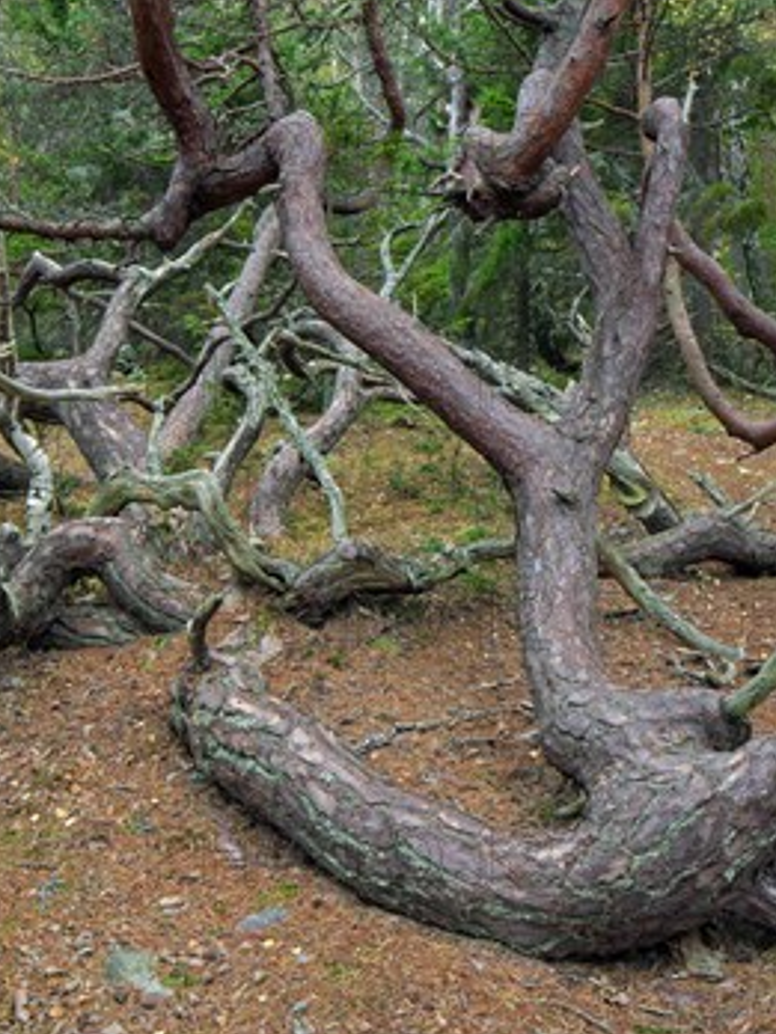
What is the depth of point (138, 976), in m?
3.447
